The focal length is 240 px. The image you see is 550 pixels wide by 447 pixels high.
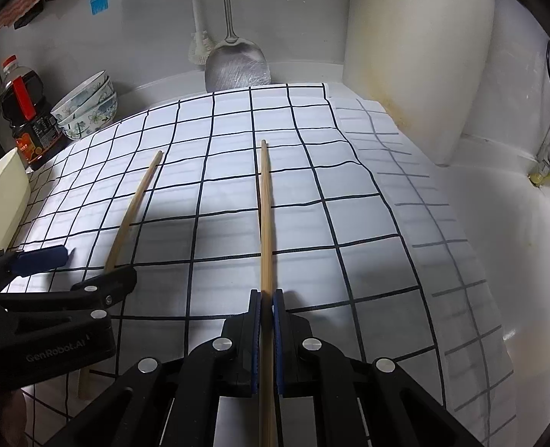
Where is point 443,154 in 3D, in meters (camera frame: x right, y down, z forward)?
(0.186, -0.082, 0.205)

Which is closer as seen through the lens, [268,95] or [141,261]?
[141,261]

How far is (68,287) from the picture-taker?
0.128 meters

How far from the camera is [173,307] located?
12.4cm

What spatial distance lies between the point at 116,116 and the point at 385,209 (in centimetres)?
45.3

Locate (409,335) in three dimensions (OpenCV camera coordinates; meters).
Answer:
(0.077, 0.061, 0.106)

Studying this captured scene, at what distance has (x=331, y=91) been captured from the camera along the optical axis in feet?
1.151

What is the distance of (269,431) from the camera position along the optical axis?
7.9 cm

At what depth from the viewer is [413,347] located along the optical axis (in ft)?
0.334

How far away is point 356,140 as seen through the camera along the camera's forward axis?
230 mm

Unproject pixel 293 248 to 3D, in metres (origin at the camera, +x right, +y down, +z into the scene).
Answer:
(0.012, 0.016, 0.148)

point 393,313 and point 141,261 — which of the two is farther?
point 141,261

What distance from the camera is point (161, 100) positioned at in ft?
1.165

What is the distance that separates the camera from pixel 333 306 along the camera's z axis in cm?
12.2

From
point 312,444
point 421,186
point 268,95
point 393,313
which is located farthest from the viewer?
point 268,95

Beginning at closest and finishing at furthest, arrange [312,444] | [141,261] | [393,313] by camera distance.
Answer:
[312,444] → [393,313] → [141,261]

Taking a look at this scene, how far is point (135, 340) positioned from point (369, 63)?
0.422 meters

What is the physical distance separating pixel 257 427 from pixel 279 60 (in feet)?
1.554

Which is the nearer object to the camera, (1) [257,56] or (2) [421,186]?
(2) [421,186]

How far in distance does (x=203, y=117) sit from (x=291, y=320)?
0.256 metres

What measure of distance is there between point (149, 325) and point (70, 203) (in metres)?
0.193

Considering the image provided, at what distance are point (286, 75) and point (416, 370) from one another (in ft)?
1.465

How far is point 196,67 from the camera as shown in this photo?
1.090 feet
